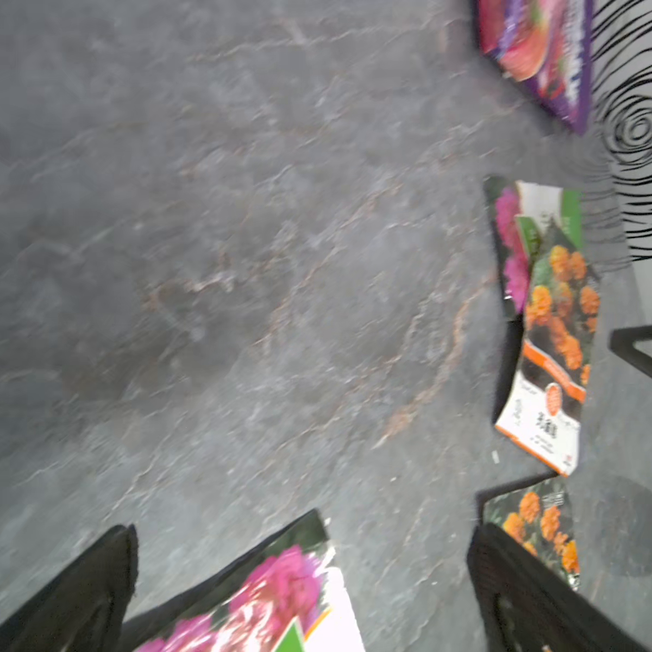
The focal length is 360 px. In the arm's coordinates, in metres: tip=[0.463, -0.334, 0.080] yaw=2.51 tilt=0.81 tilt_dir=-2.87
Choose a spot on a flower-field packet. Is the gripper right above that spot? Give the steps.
Flower-field packet: at (274, 603)
Where the gripper would land: (213, 479)
Error right in the picture ≈ 0.027 m
Error up in the picture ≈ -0.050 m
Picture right, in the arm's axes = (cos(yaw), sin(yaw)) = (cos(2.51), sin(2.51)) = (-0.807, 0.590)
Picture up, in the arm's axes = (-sin(yaw), cos(yaw)) = (-0.590, -0.807)
Move = error right · picture right + error up · picture up = 0.027 · (-0.807, 0.590) + (-0.050) · (-0.590, -0.807) = (0.008, 0.056) m
Goal = tip + move = (0.463, -0.334) + (0.008, 0.056) = (0.471, -0.278) m
Length of the move = √(0.008² + 0.056²) = 0.057 m
Lined up (within 0.02 m)? 0.057 ≥ 0.02, so no
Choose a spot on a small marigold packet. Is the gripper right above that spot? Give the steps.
Small marigold packet: at (539, 419)
Where the gripper would land: (213, 479)
Error right in the picture ≈ 0.246 m
Error up in the picture ≈ 0.010 m
Picture right, in the arm's axes = (cos(yaw), sin(yaw)) = (cos(2.51), sin(2.51)) = (-0.807, 0.590)
Picture up, in the arm's axes = (-sin(yaw), cos(yaw)) = (-0.590, -0.807)
Move = error right · picture right + error up · picture up = 0.246 · (-0.807, 0.590) + 0.010 · (-0.590, -0.807) = (-0.204, 0.137) m
Goal = tip + move = (0.463, -0.334) + (-0.204, 0.137) = (0.259, -0.197) m
Length of the move = √((-0.204)² + 0.137²) = 0.246 m
Lined up (within 0.02 m)? 0.246 ≥ 0.02, so no
